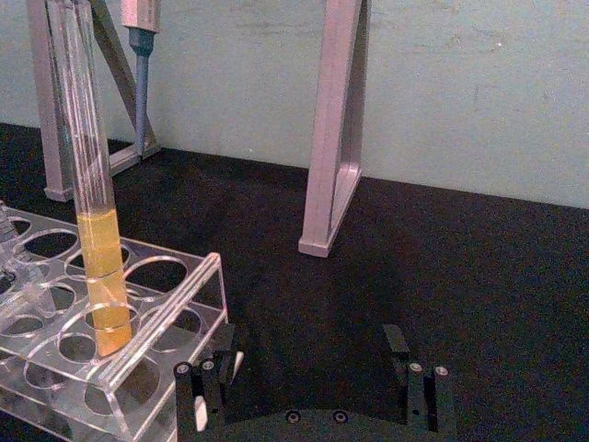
(1) Could you check which is nearer to the camera, the surface at 24,52 or the surface at 458,422? Reply in plain English.
Solution: It's the surface at 458,422.
(2) How far apart are the surface at 458,422 and the surface at 24,52 in real space, point to point? Reply in plain English.
Solution: 26.8 inches or so.
(3) Checking: how far is the surface at 400,166 from my camera right now? Reply in plain English.
Solution: Depth: 16.7 inches.
(4) Is it the surface at 407,311 or the surface at 86,65 that's farther from the camera? Reply in plain English.
Solution: Farther: the surface at 407,311
